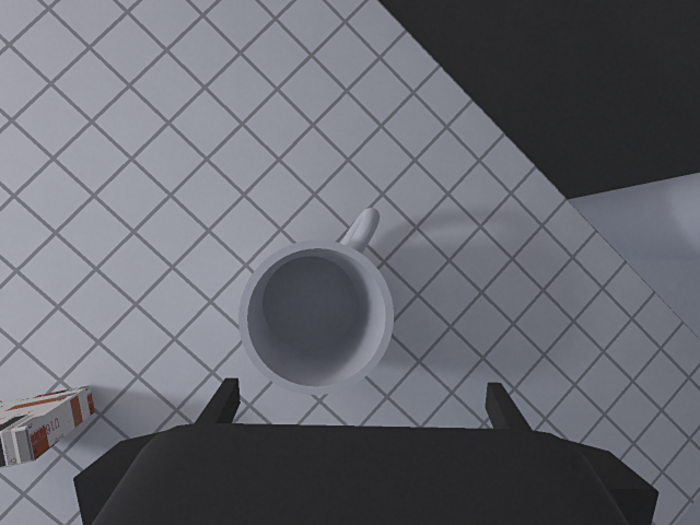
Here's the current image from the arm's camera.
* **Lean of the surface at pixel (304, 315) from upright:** 90°
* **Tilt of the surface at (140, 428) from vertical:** 90°
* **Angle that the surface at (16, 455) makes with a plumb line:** 90°
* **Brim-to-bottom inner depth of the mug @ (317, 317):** 81 millimeters
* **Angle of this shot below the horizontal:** 82°
